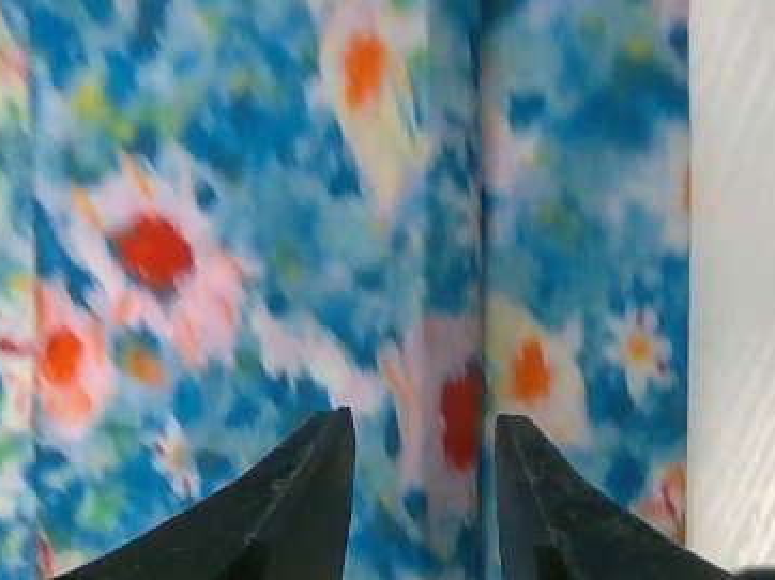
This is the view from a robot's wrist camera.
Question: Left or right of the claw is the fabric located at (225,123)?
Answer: left

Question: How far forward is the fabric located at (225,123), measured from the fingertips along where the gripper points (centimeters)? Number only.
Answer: 8.4

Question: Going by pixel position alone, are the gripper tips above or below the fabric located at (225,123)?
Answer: below

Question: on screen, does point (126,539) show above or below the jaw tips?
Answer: below

